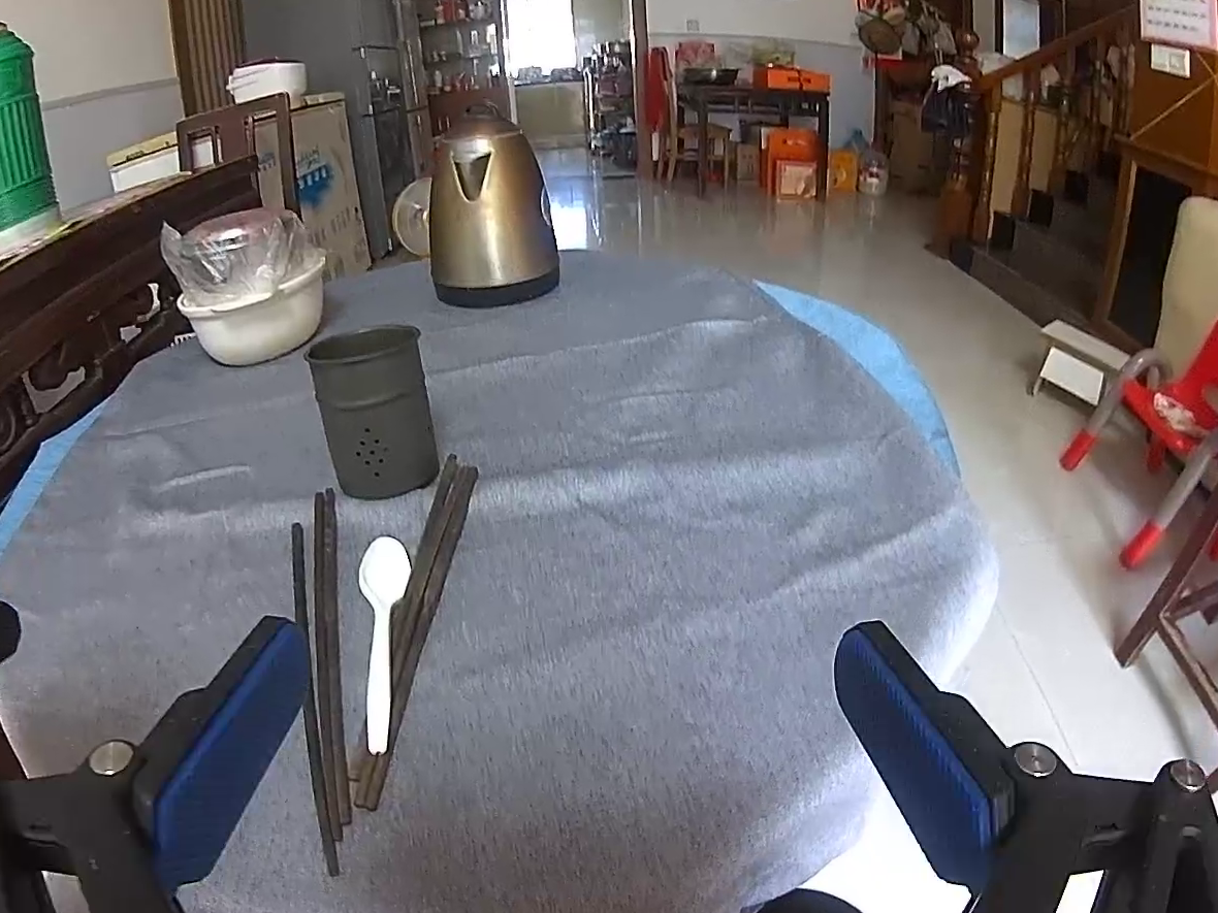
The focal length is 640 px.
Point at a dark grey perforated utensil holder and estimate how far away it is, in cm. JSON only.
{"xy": [373, 412], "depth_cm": 39.1}
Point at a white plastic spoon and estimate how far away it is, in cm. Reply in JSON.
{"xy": [380, 639], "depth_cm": 31.0}
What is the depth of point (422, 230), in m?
2.63
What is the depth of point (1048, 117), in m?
2.20
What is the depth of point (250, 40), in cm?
237.7
